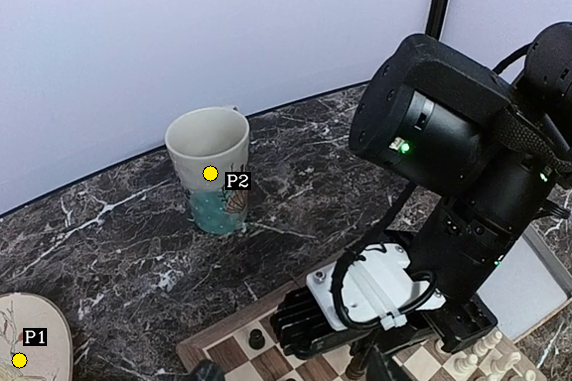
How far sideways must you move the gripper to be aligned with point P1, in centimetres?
Left 31.5 cm.
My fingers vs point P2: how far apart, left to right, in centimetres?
Left 8.4 cm.
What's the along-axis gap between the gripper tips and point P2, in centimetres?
25.6 cm.
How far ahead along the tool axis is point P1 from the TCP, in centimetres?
10.8 cm.
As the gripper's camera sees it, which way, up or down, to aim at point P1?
Down.
